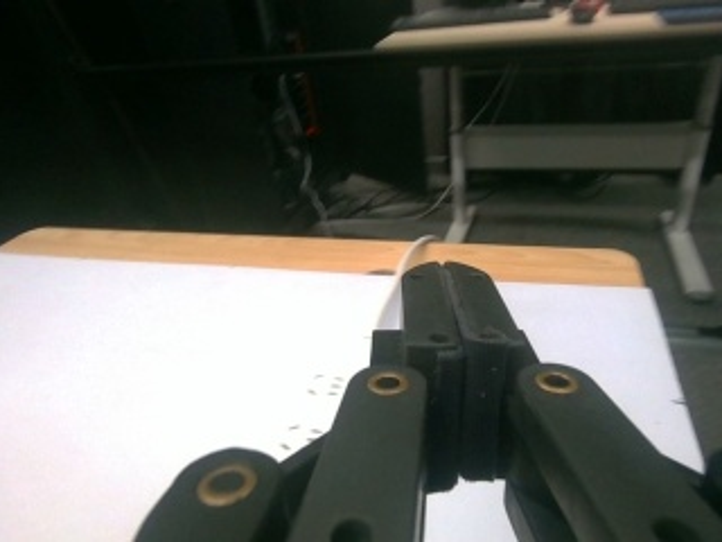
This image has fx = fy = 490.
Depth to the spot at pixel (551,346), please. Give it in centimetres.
Depth: 36.9 cm.
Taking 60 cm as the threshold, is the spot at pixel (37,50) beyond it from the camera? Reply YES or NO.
YES
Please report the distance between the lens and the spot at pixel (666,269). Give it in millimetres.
It's roughly 1593 mm from the lens.
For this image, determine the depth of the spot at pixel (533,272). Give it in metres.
Close to 0.484 m.
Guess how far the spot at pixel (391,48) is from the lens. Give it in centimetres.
It's about 113.9 cm away.
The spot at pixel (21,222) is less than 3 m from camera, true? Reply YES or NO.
YES
